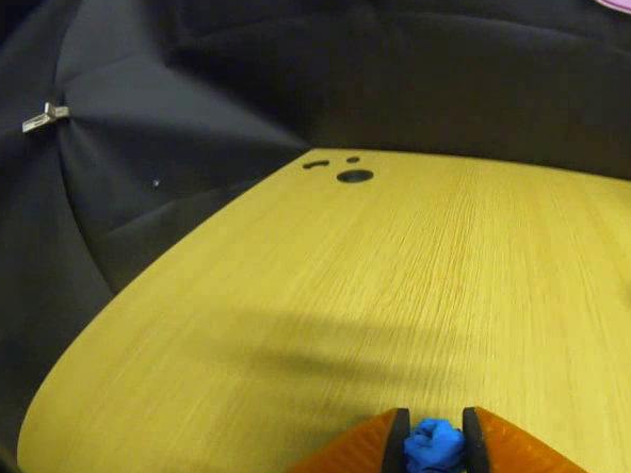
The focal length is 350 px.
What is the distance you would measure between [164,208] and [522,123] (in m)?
0.642

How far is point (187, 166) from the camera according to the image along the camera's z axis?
0.611 meters

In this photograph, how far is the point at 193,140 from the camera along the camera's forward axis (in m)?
0.593

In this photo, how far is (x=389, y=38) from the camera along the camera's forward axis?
40.6 centimetres

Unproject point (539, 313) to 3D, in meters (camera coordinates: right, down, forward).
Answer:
(0.159, 0.064, 0.201)

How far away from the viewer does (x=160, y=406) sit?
0.186 m

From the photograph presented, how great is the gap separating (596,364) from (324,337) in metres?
0.186

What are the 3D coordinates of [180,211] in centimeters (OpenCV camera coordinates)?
(-27.0, -5.8, 63.7)

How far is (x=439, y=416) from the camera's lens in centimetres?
15.2

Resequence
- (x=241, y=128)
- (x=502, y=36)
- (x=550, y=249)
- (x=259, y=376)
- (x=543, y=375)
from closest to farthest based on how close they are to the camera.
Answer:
(x=543, y=375) → (x=259, y=376) → (x=550, y=249) → (x=502, y=36) → (x=241, y=128)

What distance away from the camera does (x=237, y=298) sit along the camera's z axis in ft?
0.905

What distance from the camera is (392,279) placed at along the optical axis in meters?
0.267

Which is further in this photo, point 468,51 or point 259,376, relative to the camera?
point 468,51

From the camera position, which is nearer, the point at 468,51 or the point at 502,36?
the point at 502,36

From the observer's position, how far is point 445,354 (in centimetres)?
19.0

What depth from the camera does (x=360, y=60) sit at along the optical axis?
0.447m

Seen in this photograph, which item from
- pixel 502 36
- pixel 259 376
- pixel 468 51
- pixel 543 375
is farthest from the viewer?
pixel 468 51

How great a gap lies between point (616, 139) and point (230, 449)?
60.2 cm

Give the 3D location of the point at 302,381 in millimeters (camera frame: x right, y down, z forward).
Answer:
(-14, 99, 193)

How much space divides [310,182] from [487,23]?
35.2cm

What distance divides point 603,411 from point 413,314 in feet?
0.494

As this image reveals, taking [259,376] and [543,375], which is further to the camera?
[259,376]

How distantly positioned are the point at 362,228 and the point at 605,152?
402 millimetres
